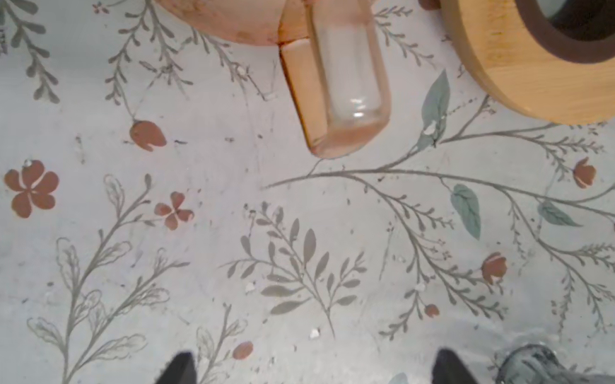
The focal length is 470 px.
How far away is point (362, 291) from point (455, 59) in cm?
9.1

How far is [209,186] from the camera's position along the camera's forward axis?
0.17 meters

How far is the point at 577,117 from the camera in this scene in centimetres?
16.5

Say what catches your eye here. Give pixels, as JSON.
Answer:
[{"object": "wooden ring", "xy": [588, 90]}]

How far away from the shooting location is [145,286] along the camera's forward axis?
6.87 inches

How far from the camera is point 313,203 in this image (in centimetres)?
18.0

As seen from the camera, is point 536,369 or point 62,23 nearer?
point 62,23

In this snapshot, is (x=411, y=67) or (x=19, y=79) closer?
(x=19, y=79)

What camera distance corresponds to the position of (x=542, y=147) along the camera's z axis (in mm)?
194

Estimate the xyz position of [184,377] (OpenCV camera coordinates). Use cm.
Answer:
(-2.2, 3.0, 9.3)

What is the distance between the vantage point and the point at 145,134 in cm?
16.1

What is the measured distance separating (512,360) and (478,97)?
10.6 centimetres

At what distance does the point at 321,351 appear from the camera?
19.5cm

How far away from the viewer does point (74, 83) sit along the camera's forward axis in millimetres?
153

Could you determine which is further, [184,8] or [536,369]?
[536,369]

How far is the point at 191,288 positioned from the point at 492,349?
0.13 metres

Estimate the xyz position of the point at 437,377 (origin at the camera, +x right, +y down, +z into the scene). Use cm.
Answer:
(2.5, 3.3, 10.0)

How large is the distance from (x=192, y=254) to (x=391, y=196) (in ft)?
0.25
